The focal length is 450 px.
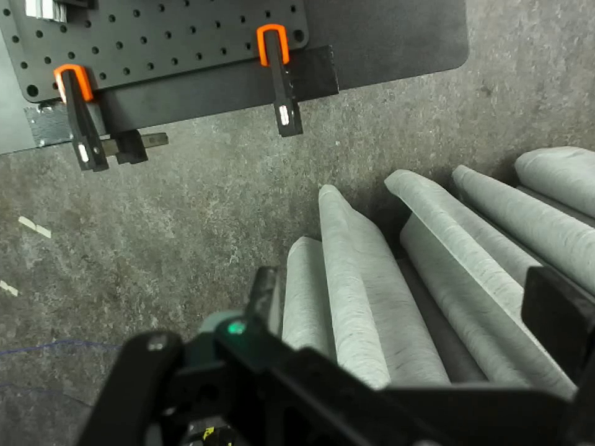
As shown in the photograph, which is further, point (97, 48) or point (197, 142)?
point (197, 142)

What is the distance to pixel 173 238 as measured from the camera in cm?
163.7

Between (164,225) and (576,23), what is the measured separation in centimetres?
147.6

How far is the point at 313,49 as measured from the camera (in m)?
0.463

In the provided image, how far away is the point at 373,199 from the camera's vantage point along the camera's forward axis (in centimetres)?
154.8

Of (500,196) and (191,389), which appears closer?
(191,389)

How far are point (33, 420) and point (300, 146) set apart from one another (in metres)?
1.535

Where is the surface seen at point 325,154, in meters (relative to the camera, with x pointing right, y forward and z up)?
(0.095, 1.514, 0.229)

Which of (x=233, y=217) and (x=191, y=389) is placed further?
(x=233, y=217)

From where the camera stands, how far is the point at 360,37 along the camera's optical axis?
1.516ft

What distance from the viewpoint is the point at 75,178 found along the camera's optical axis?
1602 millimetres

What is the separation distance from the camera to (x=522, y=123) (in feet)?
4.766

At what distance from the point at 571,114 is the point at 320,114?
805mm

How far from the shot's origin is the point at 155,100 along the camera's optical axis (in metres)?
0.487

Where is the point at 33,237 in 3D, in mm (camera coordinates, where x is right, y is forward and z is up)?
(-949, 1666, -53)

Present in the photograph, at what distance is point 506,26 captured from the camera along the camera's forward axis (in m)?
1.370

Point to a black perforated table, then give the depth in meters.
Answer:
(173,38), 0.452 meters

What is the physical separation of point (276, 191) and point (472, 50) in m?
0.766
